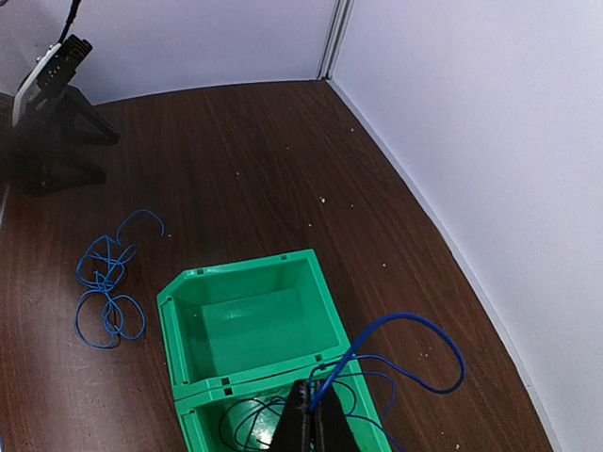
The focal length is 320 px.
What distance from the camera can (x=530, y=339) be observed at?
15.36 inches

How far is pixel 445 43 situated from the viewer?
441 mm

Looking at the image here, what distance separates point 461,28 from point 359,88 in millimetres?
306

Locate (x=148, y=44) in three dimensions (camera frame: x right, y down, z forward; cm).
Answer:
(-32.8, -37.3, 53.7)

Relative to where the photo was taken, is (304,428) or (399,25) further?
(399,25)

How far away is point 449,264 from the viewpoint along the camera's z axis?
48.1 cm

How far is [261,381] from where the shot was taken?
25.6 cm

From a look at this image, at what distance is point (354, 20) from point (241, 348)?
706 mm

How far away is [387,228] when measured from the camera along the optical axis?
49.7 centimetres

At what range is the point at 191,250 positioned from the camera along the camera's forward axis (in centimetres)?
40.4

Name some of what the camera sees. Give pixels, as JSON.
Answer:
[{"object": "blue cable", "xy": [407, 316]}]

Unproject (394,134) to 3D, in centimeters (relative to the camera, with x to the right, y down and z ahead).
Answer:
(17.8, -18.1, 61.3)

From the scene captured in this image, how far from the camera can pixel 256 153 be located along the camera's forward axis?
1.753 feet

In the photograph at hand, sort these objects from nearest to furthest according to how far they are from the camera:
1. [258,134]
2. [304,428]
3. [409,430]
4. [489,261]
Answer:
1. [304,428]
2. [409,430]
3. [489,261]
4. [258,134]

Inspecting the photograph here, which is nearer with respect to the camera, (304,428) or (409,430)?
(304,428)

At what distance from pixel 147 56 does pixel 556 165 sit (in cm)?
75.6

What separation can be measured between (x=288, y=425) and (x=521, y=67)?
48.3 centimetres

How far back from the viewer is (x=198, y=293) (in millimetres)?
331
